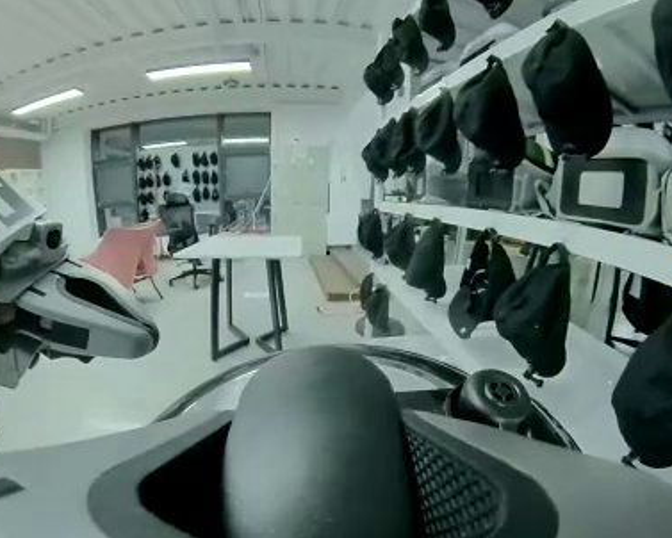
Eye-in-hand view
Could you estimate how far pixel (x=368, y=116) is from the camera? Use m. Pixel (x=368, y=116) sits about 4.119 m away.
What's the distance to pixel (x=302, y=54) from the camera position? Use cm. 289.7 cm, roughly.
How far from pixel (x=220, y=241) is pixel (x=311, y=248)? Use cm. Somewhere around 254.2 cm.
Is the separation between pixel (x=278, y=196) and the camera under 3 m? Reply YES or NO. NO
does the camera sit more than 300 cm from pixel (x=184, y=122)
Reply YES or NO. YES
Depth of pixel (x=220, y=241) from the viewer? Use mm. 1771 mm or so.
